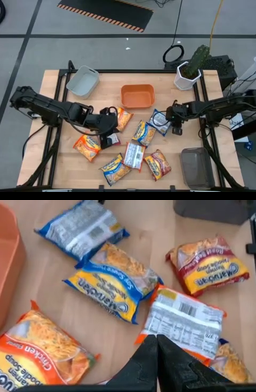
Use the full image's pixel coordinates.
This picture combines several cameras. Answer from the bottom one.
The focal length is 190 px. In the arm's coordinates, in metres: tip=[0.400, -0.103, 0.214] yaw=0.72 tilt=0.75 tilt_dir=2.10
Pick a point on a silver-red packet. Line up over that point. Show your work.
Silver-red packet: pixel (184, 319)
Spot straight below the gripper: (124, 370)
Error right in the picture ≈ 0.092 m
Error up in the picture ≈ 0.079 m
Picture right, in the arm's axes = (cos(yaw), sin(yaw)) = (cos(0.72), sin(0.72)) = (0.752, 0.659)
Picture up, in the arm's axes = (-sin(yaw), cos(yaw)) = (-0.659, 0.752)
Move = error right * picture right + error up * picture up = 0.092 * (0.752, 0.659) + 0.079 * (-0.659, 0.752) = (0.017, 0.120) m
Goal = tip + move = (0.400, -0.103) + (0.017, 0.120) = (0.417, 0.017) m
Distance to move = sqrt(0.017^2 + 0.120^2) = 0.121 m
Lined up already (within 0.02 m)? 0.121 >= 0.02, so no
